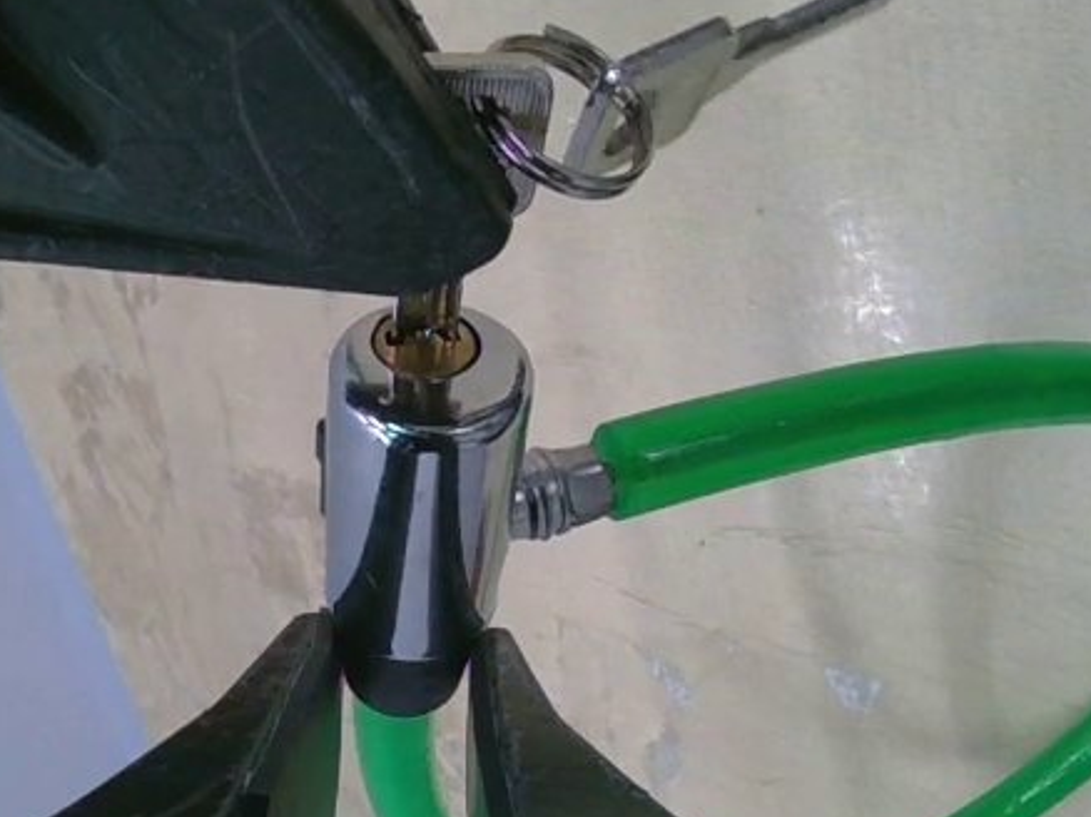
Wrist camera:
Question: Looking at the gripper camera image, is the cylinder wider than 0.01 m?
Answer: Yes

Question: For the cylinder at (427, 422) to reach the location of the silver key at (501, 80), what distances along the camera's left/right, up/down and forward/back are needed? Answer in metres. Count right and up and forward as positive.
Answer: [0.007, 0.028, -0.014]

